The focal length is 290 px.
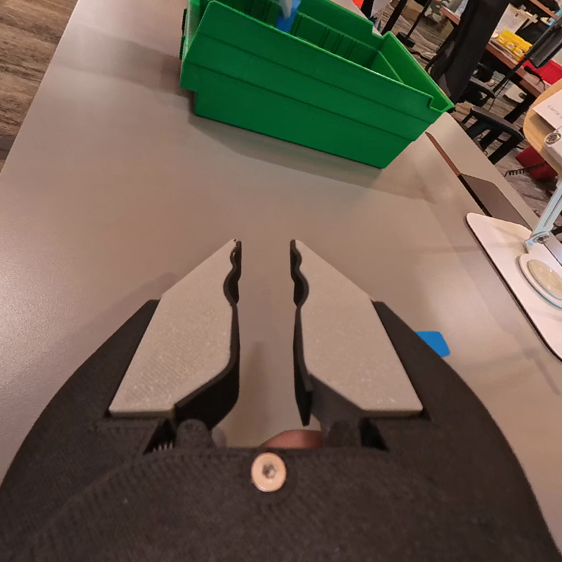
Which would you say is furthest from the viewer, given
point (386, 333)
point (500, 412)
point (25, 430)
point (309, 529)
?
point (500, 412)

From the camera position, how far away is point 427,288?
309mm

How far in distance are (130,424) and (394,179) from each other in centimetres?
43.4

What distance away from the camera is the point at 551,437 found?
26.7 centimetres

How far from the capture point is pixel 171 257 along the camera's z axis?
0.677 ft

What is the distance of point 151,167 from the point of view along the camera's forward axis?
243mm

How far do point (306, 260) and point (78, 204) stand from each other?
179 mm

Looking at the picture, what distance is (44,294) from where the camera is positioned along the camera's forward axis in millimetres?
160

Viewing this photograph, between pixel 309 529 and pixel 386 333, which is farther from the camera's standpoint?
pixel 386 333

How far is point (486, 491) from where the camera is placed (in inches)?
2.14

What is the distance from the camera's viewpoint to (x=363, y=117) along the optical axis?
0.329 metres

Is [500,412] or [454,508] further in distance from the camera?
[500,412]

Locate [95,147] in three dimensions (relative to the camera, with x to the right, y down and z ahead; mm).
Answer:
(-153, -110, 229)

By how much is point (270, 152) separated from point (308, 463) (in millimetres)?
328

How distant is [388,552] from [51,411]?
67mm

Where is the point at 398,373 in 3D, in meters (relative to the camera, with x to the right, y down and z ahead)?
(0.028, 0.022, 0.074)

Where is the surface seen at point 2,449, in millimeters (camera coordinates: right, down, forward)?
(-121, 72, 124)

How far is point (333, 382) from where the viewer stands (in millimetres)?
71

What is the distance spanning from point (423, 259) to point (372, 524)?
0.328m

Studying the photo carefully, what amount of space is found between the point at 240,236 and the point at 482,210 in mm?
446

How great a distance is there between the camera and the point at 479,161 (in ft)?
1.998

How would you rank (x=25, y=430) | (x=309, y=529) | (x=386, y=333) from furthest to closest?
(x=25, y=430)
(x=386, y=333)
(x=309, y=529)
